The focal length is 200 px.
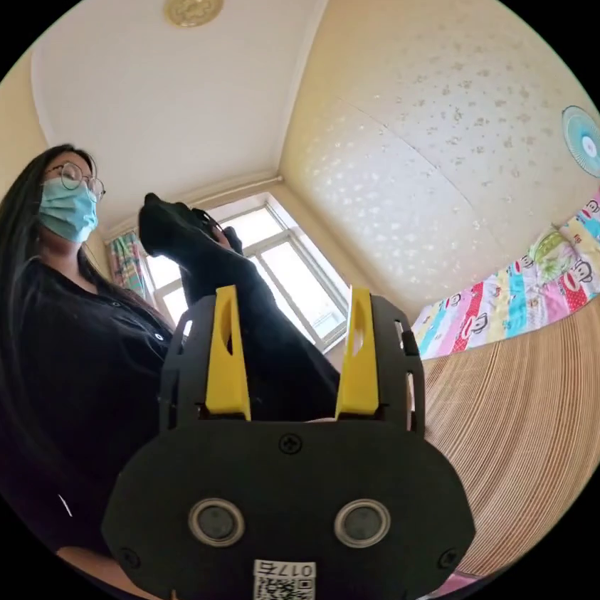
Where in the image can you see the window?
(282, 276)

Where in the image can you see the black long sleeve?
[232, 280]

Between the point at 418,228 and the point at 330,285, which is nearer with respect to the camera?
the point at 418,228

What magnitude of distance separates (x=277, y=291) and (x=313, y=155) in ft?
4.46

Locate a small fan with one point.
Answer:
[588, 148]

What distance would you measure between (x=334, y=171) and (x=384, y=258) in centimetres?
88.0

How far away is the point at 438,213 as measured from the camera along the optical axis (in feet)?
3.44

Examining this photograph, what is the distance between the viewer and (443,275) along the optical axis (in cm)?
121.9

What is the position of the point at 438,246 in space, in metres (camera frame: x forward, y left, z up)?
(1.161, -0.956, 0.354)

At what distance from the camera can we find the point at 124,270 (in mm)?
1206

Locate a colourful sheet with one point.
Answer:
[517, 298]

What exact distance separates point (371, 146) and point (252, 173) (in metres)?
1.39

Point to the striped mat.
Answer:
(546, 398)

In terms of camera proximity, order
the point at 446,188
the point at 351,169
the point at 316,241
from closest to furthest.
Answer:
the point at 446,188
the point at 351,169
the point at 316,241

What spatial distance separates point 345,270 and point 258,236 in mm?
975

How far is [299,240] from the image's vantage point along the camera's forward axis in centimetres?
206.3

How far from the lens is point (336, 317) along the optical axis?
193.6cm

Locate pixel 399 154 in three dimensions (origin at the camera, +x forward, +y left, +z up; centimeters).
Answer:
(102.4, -68.2, 95.3)

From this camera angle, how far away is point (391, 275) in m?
1.64

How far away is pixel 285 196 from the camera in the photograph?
6.700 feet

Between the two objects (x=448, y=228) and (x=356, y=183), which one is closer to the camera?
(x=448, y=228)

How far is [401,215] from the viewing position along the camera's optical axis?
128.0 centimetres
